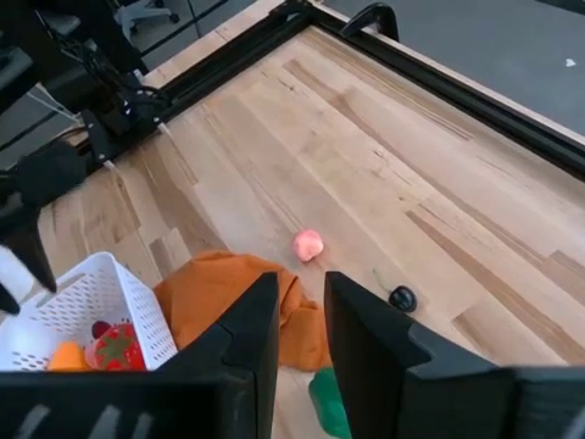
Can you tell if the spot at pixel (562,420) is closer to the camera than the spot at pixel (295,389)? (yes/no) yes
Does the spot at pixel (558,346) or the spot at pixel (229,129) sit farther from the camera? the spot at pixel (229,129)
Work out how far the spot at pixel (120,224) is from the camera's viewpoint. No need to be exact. 56 centimetres
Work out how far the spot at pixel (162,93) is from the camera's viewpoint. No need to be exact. 68 centimetres
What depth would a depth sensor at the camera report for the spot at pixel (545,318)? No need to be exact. 33 centimetres
